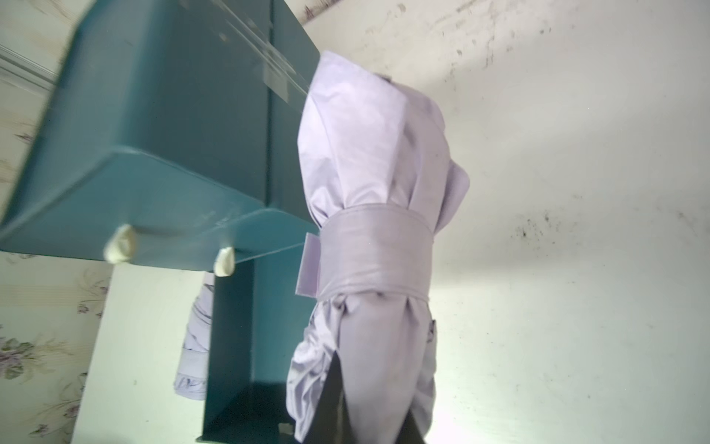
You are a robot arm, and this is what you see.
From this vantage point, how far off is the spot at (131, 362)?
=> The distance between the lens and the spot at (131, 362) is 45.3 cm.
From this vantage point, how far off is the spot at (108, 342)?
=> The distance between the lens and the spot at (108, 342) is 51.0 cm.
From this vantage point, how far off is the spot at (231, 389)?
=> The distance between the lens and the spot at (231, 389) is 29.3 cm.
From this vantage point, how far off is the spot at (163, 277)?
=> The distance between the lens and the spot at (163, 277) is 47.2 cm.
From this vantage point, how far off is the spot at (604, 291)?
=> The distance between the lens and the spot at (604, 291) is 18.5 cm.
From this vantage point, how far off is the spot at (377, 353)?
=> The distance between the lens and the spot at (377, 353) is 7.0 cm.
